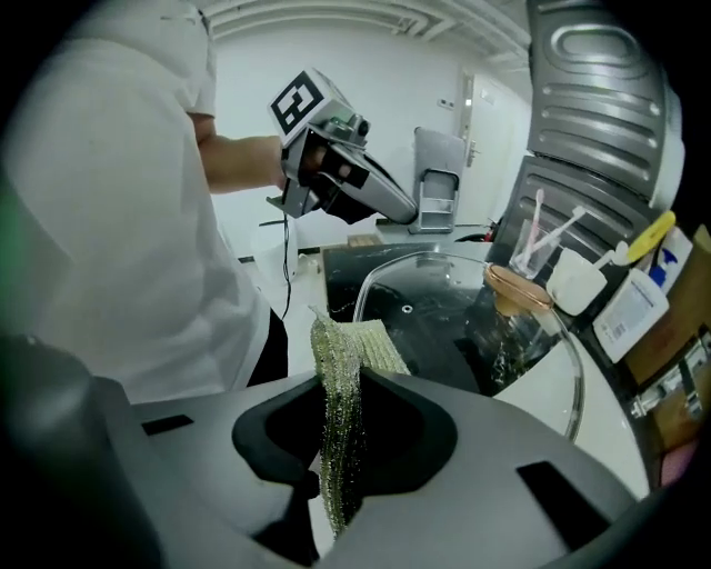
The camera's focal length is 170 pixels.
* **point-to-point distance the surface at (386, 300)–the surface at (276, 222):** 1.72m
* **the surface at (418, 153)/the surface at (386, 300) farther from lens:** The surface at (418, 153)
* **the surface at (297, 283)–the surface at (418, 153) distance:** 1.75m
* **est. distance the surface at (434, 170) to the surface at (380, 161):** 0.57m
* **estimated depth of the surface at (434, 170):** 1.44m
